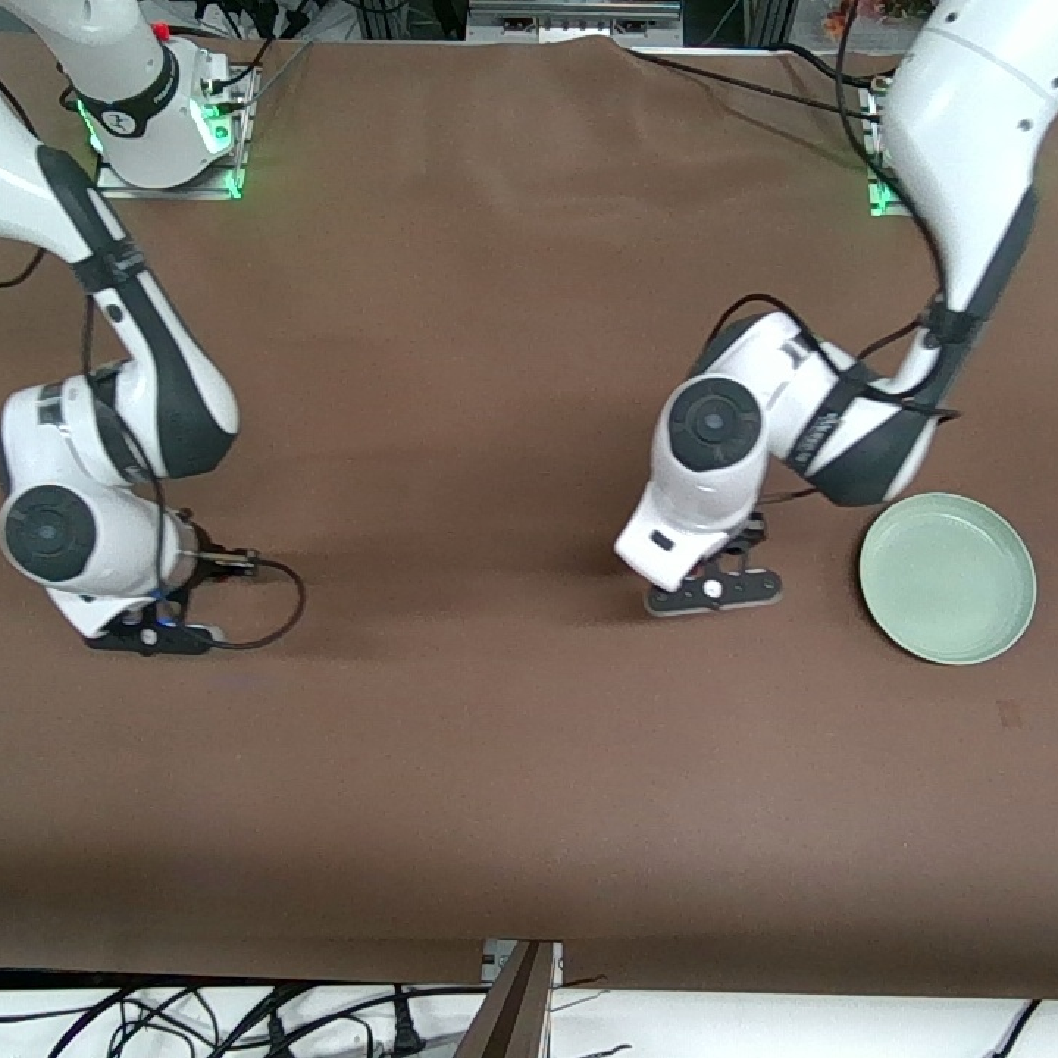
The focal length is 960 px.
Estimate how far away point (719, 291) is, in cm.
120.9
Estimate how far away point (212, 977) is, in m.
0.96
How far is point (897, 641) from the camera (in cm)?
105.5
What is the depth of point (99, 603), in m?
0.83
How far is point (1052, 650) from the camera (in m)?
1.06
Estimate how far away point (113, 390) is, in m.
0.73
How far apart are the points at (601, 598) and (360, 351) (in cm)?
42.9
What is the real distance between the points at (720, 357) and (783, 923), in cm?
59.0
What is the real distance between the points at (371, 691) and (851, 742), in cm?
52.4
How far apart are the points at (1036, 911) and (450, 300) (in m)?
0.95
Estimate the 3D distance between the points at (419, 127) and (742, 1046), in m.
1.16
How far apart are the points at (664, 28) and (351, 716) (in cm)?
182.8
